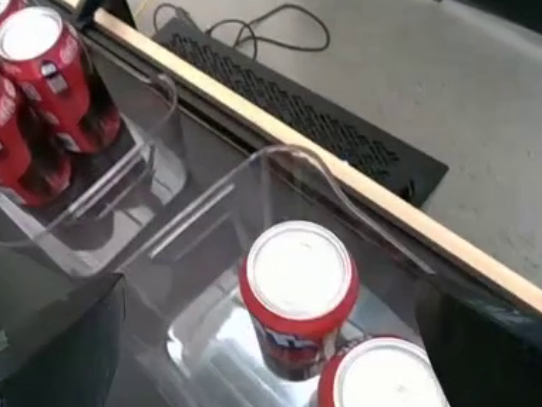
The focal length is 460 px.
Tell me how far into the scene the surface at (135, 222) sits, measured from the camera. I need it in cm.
40.7 cm
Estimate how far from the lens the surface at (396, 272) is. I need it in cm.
37.0 cm
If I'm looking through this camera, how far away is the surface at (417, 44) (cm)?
159.7 cm
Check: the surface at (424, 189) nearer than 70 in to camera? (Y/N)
Y
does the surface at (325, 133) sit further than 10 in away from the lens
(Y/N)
Y
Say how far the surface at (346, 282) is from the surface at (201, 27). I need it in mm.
1637 mm
